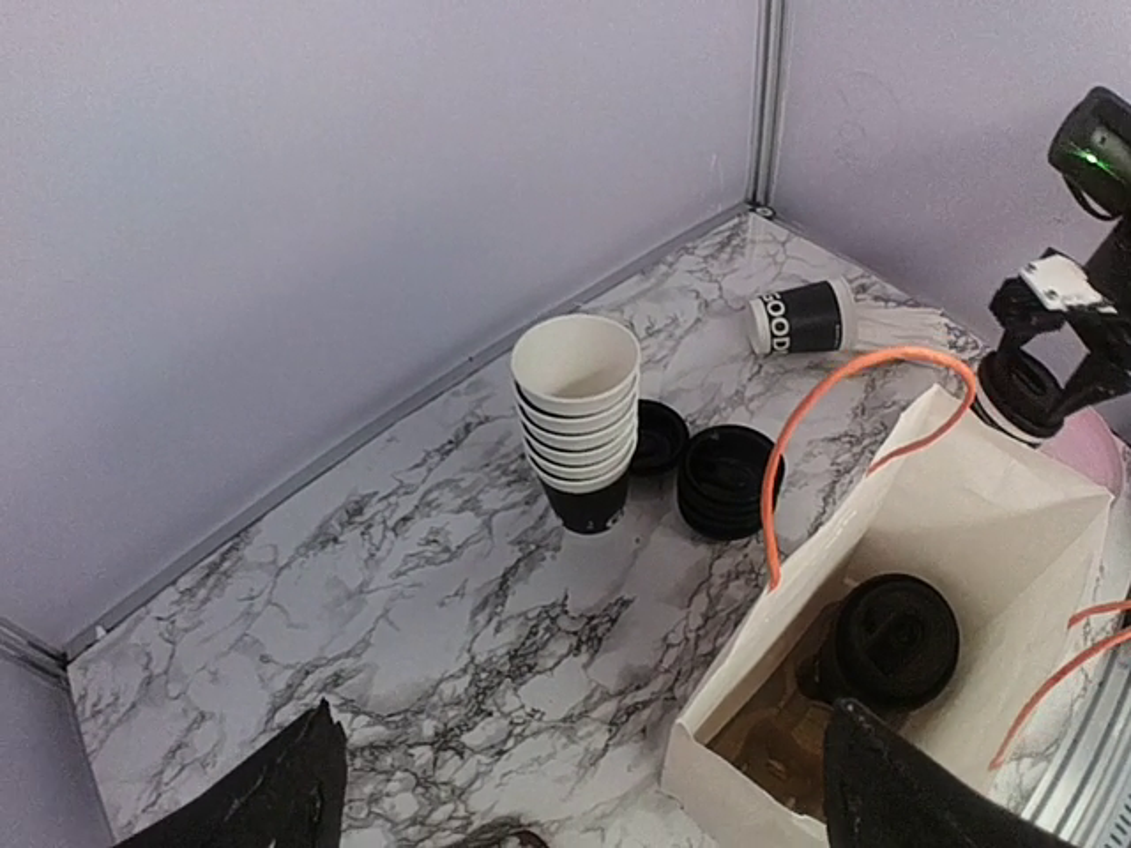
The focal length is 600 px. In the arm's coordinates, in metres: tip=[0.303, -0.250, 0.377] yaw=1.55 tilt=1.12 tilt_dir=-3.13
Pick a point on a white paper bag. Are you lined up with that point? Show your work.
White paper bag: at (979, 516)
Spot straight below the gripper: (620, 823)
Error right in the image ~ 0.216 m
Error up in the image ~ 0.127 m
Image right, in the arm's axes = (cos(yaw), sin(yaw)) = (cos(1.55), sin(1.55)) = (0.021, 1.000)
Image up, in the arm's axes = (-sin(yaw), cos(yaw)) = (-1.000, 0.021)
Move = error right * image right + error up * image up = 0.216 * (0.021, 1.000) + 0.127 * (-1.000, 0.021) = (-0.122, 0.219) m
New position = tip + move = (0.303, -0.250) + (-0.122, 0.219) = (0.181, -0.031) m
Distance to move = sqrt((-0.122)**2 + 0.219**2) = 0.251 m
Lined up (within 0.02 m)? 0.251 >= 0.02, so no
